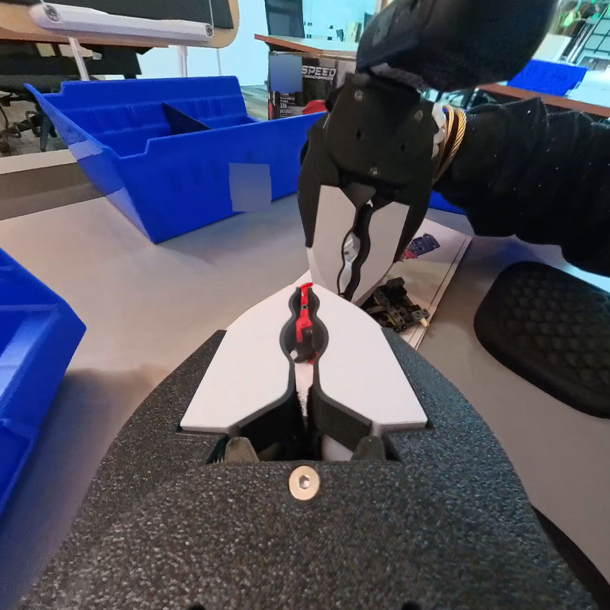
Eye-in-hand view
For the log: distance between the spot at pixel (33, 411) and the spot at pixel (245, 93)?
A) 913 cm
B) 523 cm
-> B
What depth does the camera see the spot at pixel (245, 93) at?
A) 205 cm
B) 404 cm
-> B
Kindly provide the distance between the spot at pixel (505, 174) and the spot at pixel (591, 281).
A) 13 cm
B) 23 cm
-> B
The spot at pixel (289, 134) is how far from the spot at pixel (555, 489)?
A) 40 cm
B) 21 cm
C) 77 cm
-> A
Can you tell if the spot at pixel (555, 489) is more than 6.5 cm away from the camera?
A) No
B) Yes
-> B
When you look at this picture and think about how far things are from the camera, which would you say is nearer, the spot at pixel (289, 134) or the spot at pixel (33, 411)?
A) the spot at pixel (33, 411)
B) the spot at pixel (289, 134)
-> A
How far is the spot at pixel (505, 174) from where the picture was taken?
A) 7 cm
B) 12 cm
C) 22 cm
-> C
